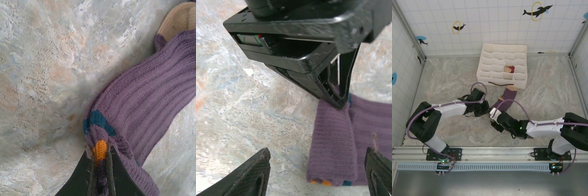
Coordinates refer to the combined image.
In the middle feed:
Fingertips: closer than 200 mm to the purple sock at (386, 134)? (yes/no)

Yes.

